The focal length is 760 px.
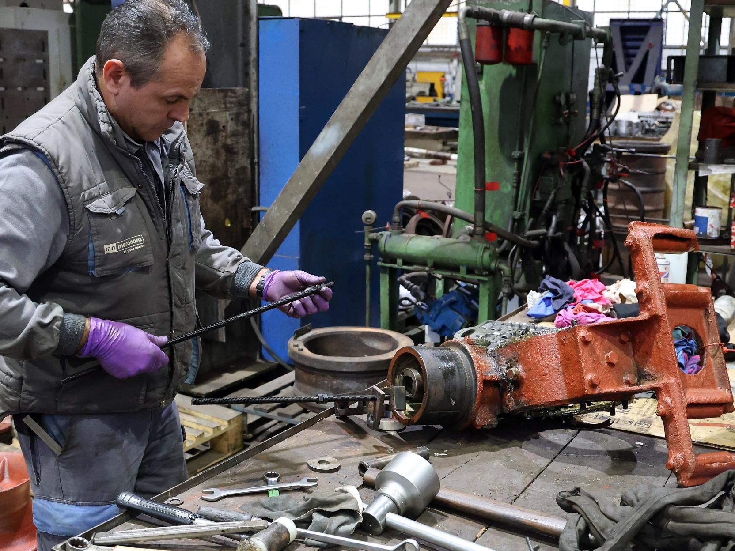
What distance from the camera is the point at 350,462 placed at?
1.47 m

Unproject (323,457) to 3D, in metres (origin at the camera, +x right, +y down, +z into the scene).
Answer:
(-0.09, 0.36, 1.49)

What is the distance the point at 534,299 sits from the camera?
2.42 m

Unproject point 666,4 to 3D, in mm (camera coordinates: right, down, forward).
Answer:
(3342, -3031, 8538)

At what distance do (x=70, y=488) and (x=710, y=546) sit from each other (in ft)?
3.77

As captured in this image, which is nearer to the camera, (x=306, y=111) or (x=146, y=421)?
(x=146, y=421)

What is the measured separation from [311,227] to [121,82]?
205cm

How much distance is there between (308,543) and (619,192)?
4105 millimetres

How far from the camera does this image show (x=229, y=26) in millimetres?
3270

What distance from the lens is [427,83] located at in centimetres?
1149

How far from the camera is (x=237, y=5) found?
328cm

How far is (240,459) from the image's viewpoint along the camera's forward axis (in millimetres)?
1465

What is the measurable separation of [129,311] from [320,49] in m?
2.18

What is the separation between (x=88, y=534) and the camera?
117cm

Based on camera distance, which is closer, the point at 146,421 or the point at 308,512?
the point at 308,512

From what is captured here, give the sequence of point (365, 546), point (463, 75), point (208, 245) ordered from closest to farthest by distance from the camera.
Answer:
point (365, 546), point (208, 245), point (463, 75)

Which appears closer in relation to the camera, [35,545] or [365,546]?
[365,546]

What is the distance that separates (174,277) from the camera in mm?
1547

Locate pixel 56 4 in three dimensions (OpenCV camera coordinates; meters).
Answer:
(-1.74, -1.52, 4.24)

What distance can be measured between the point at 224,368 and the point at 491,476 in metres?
2.20

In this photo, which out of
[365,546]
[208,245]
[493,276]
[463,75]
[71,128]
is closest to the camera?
[365,546]

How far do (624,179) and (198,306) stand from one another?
116 inches

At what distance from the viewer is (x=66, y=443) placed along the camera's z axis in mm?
1479
